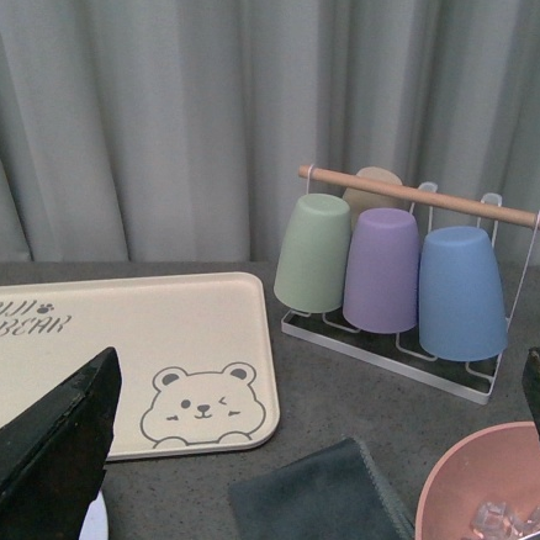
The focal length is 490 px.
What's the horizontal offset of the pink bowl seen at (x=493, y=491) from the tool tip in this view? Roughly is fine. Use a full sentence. The left/right gap between the gripper fingers and the pink bowl seen at (x=493, y=491) measures 145 millimetres to the right.
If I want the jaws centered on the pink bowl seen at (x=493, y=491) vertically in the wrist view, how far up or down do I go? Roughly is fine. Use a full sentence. The up/down offset of the pink bowl seen at (x=493, y=491) from the tool axis, in the end effector's frame, is 243 millimetres down.
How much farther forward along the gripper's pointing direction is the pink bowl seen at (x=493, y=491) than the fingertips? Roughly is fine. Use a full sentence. For the fingertips to be even with the pink bowl seen at (x=493, y=491), the arm must advance 133 millimetres.
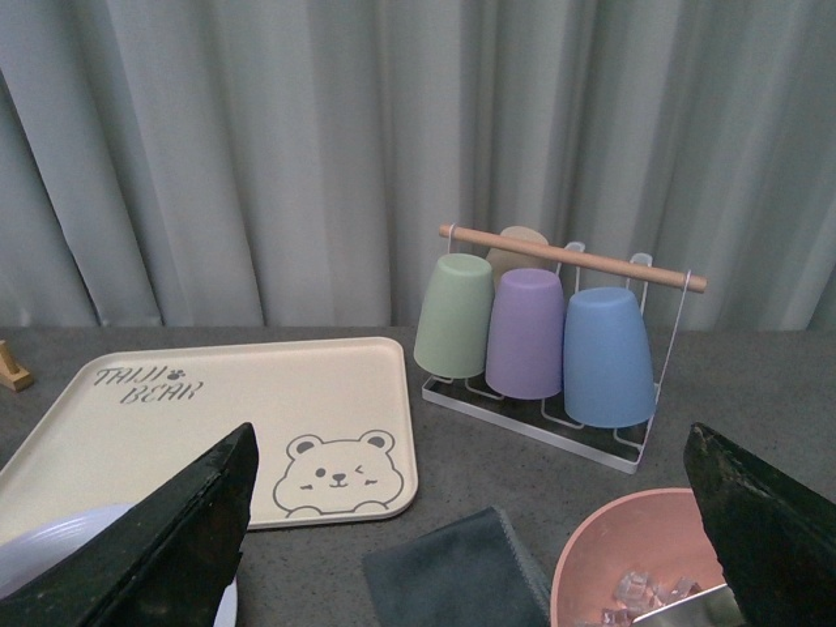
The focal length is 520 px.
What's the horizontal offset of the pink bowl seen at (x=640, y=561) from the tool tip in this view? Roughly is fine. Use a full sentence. The left/right gap between the gripper fingers and the pink bowl seen at (x=640, y=561) measures 140 millimetres to the right.
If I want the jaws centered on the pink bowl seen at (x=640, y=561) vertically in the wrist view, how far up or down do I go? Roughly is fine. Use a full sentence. The up/down offset of the pink bowl seen at (x=640, y=561) from the tool axis, in the end effector's frame, is 242 millimetres down.
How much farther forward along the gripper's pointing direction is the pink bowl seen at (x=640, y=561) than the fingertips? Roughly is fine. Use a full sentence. For the fingertips to be even with the pink bowl seen at (x=640, y=561), the arm must advance 142 millimetres.
